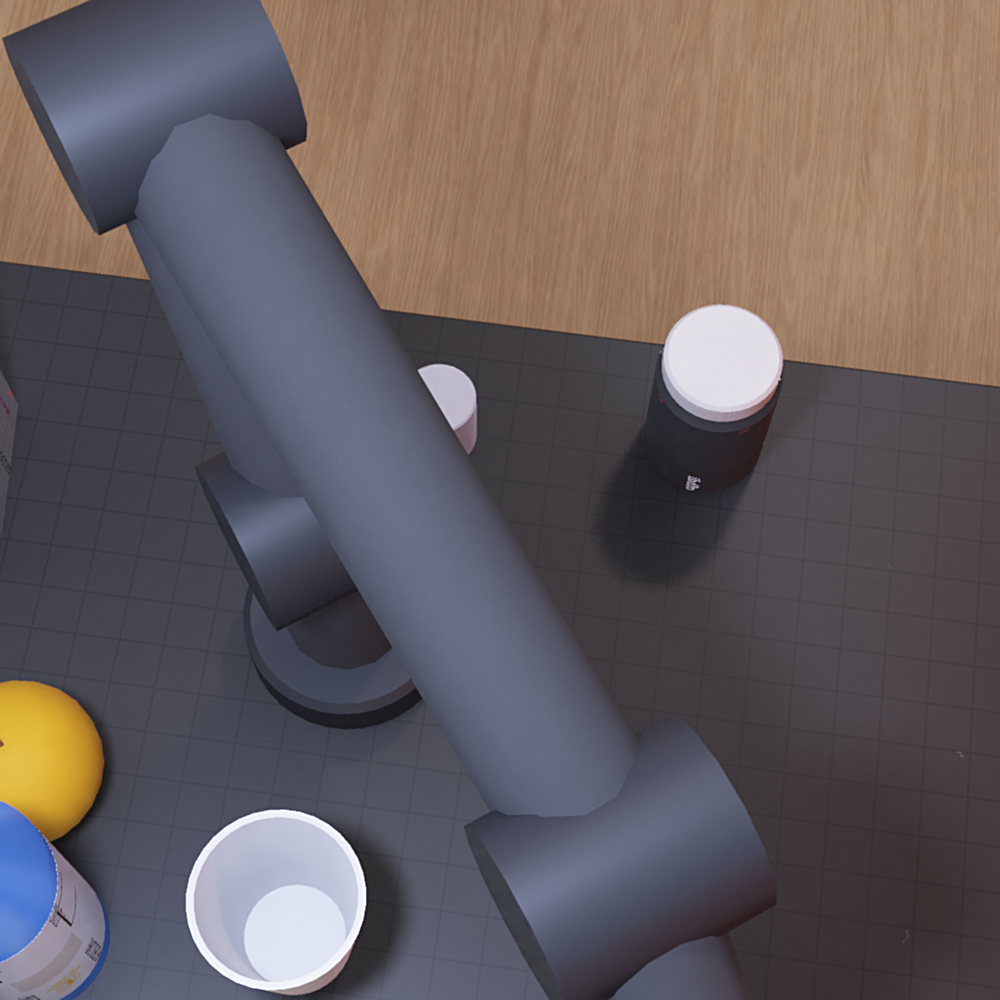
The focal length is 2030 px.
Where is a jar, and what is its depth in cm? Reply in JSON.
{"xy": [713, 397], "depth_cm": 94.6}
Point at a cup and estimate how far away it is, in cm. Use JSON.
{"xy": [277, 902], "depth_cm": 95.5}
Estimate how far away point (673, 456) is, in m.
1.00
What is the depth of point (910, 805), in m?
0.98
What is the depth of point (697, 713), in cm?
99.4
